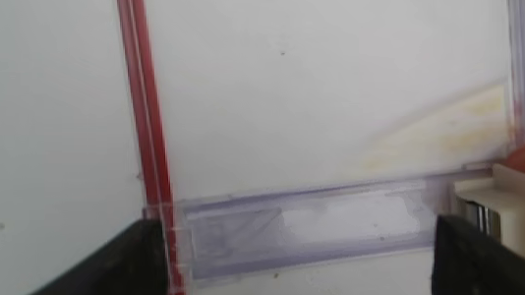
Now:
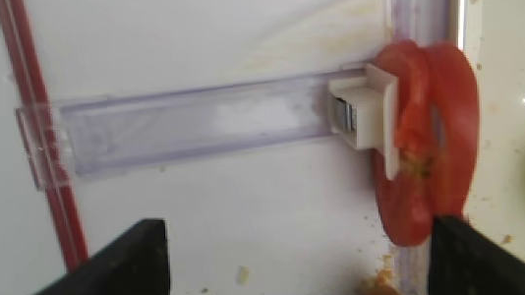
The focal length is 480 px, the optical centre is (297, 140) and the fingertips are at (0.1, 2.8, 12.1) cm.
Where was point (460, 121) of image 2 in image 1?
out of view
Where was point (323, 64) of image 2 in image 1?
[444, 164]
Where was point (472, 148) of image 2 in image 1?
out of view
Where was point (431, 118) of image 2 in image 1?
out of view
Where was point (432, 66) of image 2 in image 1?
out of view
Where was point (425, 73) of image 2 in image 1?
out of view
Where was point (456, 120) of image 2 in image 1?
out of view
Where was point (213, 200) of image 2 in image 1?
out of view
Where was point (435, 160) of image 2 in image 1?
out of view
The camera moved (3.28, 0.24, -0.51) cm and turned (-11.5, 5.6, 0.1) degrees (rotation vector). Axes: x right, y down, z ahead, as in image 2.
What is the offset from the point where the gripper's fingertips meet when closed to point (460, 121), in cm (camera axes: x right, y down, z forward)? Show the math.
In image 1: out of view, so can't triangulate
Estimated depth ≈ 17.5 cm
Right of the camera = (x - centre x) · depth / focal length = (460 - 297) · 17.5 / 480 = 5.9 cm
Down from the camera = (y - centre y) · depth / focal length = (121 - 140) · 17.5 / 480 = -0.7 cm
From the fingertips = (right, down, depth) - fingertips = (5.9, -0.7, 17.5) - (0.1, 2.8, 12.1) = (5.8, -3.5, 5.4) cm
Is that point where the fingertips would close? no
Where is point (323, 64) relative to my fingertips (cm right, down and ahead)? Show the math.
In image 1: (444, 164)
Lens distortion: small
Without the rotation = (444, 164) rotated by (11.5, -5.6, -0.1) degrees = (395, 67)
Disparity in x = 395 - 323 = 72 px
Pixels from centre = 395 - 297 = 98 px
Depth = (focal length · move right - pixels from centre · move ahead) / disparity = (480 · 3.28 - 98 · (-0.51)) / 72 = (1574.4 - (-49.98)) / 72 = 1624.38 / 72 = 22.6 cm
Right of the camera = (x - centre x) · depth / focal length = (323 - 297) · 22.6 / 480 = 1.2 cm
Down from the camera = (y - centre y) · depth / focal length = (64 - 140) · 22.6 / 480 = -3.6 cm
From the fingertips = (right, down, depth) - fingertips = (1.2, -3.6, 22.6) - (0.1, 2.8, 12.1) = (1.1, -6.4, 10.5) cm
Is that point where the fingertips would close? no
